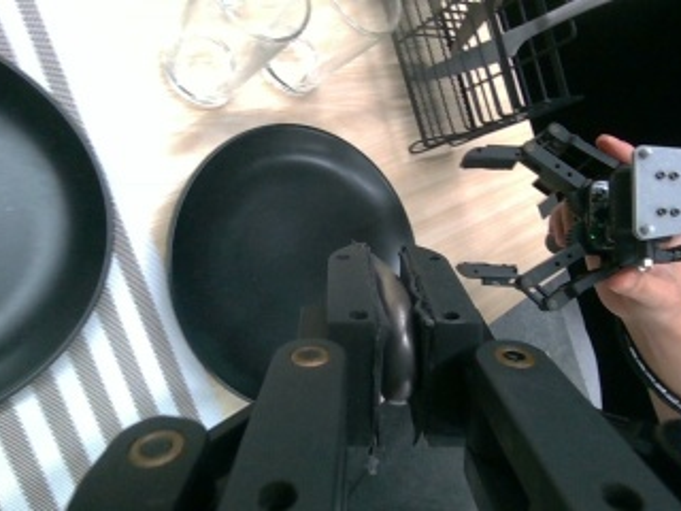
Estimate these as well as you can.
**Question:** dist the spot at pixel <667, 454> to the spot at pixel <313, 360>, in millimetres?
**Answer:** about 48 mm

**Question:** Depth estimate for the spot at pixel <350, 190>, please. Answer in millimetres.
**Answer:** about 389 mm

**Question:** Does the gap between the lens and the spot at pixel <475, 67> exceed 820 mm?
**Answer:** no

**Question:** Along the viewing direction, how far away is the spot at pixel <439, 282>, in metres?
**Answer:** about 0.093 m

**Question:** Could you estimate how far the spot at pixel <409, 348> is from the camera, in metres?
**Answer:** about 0.085 m

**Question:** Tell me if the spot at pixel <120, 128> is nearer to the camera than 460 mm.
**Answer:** yes

